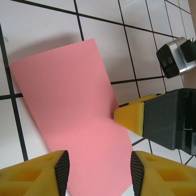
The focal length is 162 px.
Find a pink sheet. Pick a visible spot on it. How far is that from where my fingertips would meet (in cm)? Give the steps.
Where the fingertips would meet: pixel (100, 157), depth ≈ 9.4 cm
Pink sheet: pixel (65, 106), depth ≈ 16.9 cm
Forward = object depth − fingertip depth = 16.9 − 9.4 = 7.5 cm
Right of the fingertips ≈ -3.5 cm
Down from the fingertips ≈ -2.6 cm
Total distance = √(forward² + right² + down²) = √(7.5² + (-3.5)² + (-2.6)²) = 8.7 cm
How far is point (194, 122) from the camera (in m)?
0.161
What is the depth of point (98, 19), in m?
0.243
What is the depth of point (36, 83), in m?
0.158
